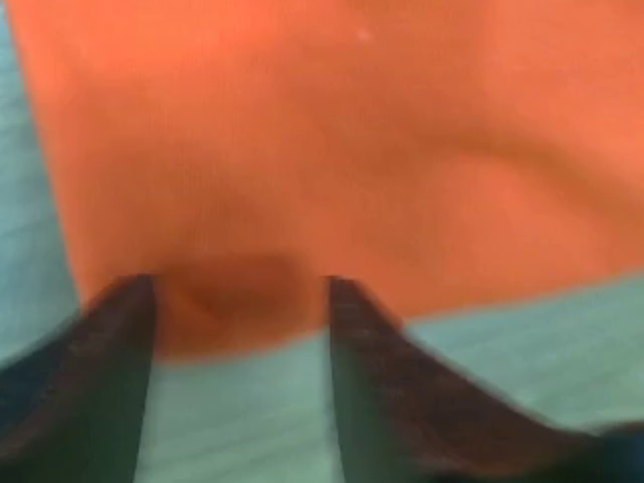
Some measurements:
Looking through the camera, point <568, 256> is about 193 millimeters away.
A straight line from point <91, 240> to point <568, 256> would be 111 millimeters long.
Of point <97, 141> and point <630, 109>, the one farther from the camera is point <630, 109>.
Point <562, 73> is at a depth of 174 millimeters.
